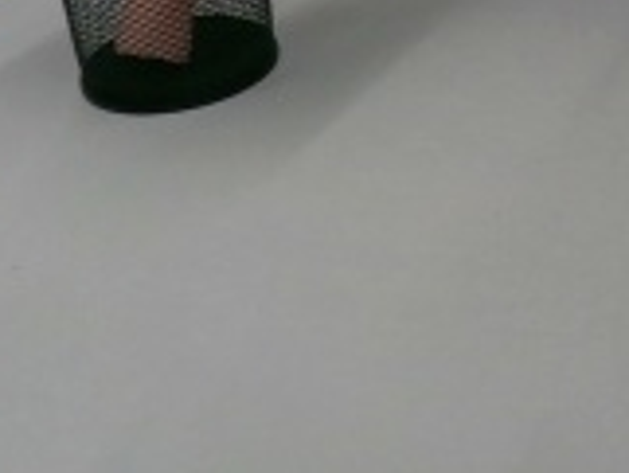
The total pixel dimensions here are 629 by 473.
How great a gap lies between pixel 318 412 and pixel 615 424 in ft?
0.209

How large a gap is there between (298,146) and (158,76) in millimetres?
67

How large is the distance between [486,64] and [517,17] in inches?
1.73

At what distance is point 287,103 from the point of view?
326mm

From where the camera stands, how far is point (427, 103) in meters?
0.315

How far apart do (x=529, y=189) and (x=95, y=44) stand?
169mm

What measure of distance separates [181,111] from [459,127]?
105mm

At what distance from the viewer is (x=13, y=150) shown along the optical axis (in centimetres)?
32.0

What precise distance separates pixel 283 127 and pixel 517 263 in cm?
11.1

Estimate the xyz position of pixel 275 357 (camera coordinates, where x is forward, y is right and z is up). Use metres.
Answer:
(0.212, -0.010, -0.031)

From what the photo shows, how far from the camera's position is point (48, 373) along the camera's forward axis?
0.702 ft

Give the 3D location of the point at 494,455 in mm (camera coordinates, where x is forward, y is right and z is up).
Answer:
(181, 38, -47)

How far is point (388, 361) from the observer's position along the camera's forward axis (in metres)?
0.207

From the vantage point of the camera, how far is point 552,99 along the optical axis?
308 mm

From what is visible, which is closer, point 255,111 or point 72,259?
point 72,259

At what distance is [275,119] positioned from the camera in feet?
1.043

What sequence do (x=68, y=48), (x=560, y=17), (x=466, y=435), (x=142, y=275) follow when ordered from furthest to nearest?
(x=68, y=48), (x=560, y=17), (x=142, y=275), (x=466, y=435)

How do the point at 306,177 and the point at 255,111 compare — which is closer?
the point at 306,177

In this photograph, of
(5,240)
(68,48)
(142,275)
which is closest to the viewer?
(142,275)

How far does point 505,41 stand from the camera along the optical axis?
1.148 feet

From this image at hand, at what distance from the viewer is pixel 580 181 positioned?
0.266 metres

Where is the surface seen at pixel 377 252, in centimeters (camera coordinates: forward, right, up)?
(24.5, 1.7, -0.5)
